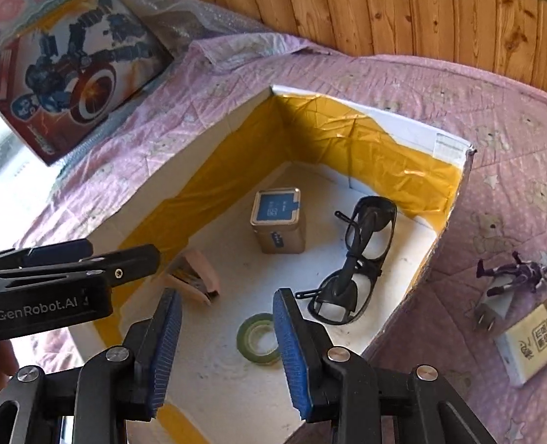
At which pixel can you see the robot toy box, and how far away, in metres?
[70, 74], 0.541 metres

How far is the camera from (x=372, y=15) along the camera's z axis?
0.503 meters

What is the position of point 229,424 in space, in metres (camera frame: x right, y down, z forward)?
(-0.031, 0.174, 0.217)

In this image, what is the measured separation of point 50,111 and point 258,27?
0.542 m

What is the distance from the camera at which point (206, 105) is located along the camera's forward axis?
56.1 cm

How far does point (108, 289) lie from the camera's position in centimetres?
11.4

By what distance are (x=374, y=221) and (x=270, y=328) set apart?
5.59 inches

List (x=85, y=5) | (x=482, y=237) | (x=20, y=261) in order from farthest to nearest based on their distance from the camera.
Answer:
(x=85, y=5)
(x=482, y=237)
(x=20, y=261)

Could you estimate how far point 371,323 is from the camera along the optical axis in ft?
0.834

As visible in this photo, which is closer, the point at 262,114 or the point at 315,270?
the point at 315,270

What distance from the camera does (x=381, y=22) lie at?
505 mm

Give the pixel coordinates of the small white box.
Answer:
[531,345]

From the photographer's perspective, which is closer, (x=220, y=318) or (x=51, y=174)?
(x=220, y=318)

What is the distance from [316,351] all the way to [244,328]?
0.194m

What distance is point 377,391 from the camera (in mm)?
66

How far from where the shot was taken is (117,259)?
14.5 centimetres

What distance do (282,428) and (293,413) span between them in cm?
1.6

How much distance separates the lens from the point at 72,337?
0.160m

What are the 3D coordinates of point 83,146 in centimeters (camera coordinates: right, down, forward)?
(-39.1, -15.9, 53.1)
